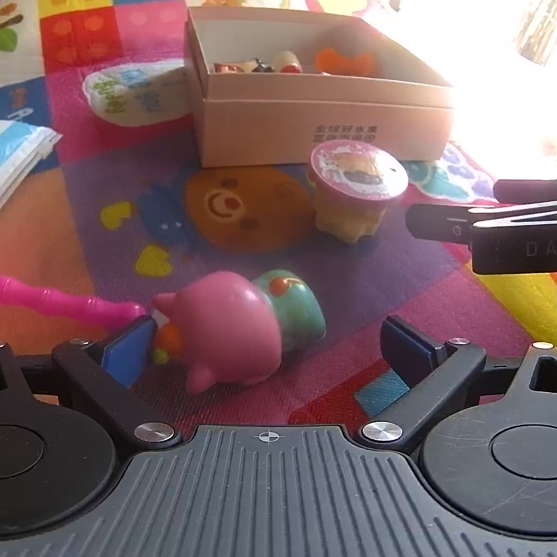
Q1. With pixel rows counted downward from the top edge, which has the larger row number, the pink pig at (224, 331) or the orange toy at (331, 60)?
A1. the pink pig

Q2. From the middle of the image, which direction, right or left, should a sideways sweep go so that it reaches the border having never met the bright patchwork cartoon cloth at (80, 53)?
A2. right

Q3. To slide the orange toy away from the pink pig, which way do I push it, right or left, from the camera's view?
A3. right

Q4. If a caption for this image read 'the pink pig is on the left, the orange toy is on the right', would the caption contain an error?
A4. no

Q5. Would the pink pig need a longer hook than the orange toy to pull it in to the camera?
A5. no

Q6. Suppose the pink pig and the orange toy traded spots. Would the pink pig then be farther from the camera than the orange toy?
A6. yes

